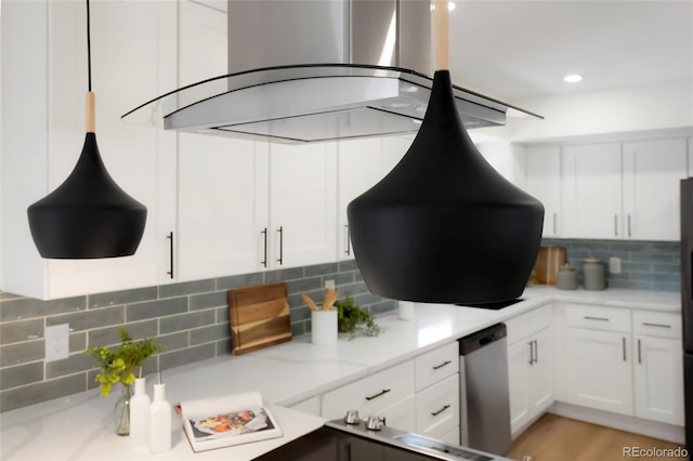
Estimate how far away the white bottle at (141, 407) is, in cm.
151.7
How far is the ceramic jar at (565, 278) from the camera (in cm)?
437.9
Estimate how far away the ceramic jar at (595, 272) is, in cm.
429.3
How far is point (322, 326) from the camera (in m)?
2.662
